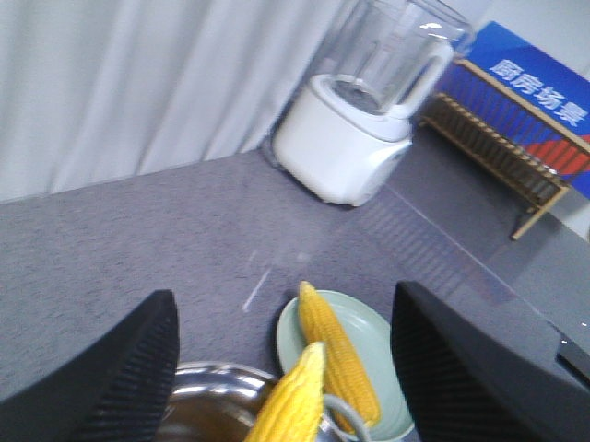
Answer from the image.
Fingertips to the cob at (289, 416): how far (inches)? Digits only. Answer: 8.6
